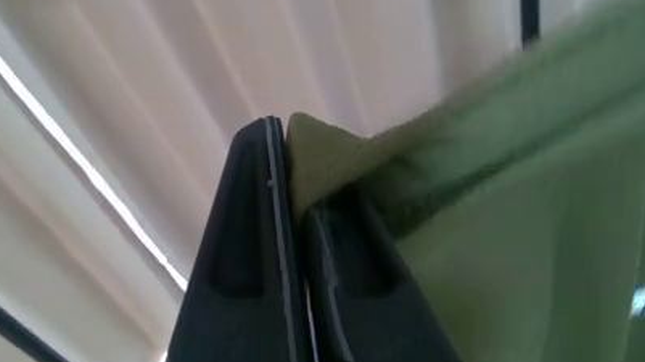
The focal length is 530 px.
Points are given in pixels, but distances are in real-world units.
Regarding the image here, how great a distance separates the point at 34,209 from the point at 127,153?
176mm

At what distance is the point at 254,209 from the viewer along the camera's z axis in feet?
0.313

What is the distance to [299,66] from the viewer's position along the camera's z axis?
819mm

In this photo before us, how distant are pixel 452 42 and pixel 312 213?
946mm

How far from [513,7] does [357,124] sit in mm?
351

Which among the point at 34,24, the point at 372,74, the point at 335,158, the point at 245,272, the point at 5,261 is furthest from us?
the point at 372,74

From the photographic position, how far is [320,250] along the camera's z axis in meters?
0.093

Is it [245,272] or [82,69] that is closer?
[245,272]

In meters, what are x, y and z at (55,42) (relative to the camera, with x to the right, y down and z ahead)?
(-0.338, -0.176, 0.627)

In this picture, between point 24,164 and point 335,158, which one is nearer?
point 335,158

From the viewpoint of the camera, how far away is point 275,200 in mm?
98

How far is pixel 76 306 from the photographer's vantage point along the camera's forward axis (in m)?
0.904

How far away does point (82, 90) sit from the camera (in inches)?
26.65

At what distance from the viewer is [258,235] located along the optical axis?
91 millimetres

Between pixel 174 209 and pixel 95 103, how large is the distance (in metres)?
0.252

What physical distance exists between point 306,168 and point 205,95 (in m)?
0.691

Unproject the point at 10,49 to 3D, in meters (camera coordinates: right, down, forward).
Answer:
(-0.373, -0.159, 0.584)

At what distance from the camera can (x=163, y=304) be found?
97.7 cm

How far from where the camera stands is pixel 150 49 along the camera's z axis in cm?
68.4

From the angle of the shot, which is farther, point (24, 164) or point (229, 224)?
point (24, 164)

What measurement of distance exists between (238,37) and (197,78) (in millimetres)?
88

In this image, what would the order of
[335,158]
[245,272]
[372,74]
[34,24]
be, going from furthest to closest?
[372,74], [34,24], [335,158], [245,272]

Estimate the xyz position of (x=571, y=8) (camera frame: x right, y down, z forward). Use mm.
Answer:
(481, -339, 1107)
